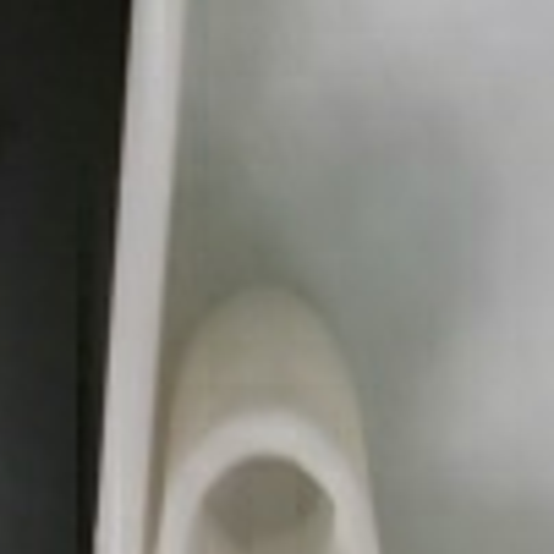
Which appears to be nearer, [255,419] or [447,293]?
[255,419]

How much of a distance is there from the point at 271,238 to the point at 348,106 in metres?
0.018

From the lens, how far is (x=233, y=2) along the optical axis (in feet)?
0.444

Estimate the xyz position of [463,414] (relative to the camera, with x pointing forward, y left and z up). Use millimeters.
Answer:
(151, -32, -13)

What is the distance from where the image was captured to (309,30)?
0.447 feet

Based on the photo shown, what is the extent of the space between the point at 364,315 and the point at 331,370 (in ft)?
0.036

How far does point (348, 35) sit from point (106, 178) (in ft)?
0.141

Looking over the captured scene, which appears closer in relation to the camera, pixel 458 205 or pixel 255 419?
pixel 255 419

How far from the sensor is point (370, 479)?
154 mm

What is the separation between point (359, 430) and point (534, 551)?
1.51 inches

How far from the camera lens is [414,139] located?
0.140m

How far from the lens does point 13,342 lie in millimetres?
152

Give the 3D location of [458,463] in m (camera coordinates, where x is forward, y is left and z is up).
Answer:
(0.153, -0.031, -0.018)

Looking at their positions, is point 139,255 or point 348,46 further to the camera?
point 348,46

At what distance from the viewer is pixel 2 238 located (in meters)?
0.148

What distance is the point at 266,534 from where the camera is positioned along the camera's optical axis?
155 mm

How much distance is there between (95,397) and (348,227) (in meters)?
0.049

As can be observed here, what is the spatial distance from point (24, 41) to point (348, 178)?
0.055 meters

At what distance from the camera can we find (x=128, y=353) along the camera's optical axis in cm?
11.9

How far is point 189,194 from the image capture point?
0.142 meters

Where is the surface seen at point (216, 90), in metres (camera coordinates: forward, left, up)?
(0.138, 0.010, 0.017)
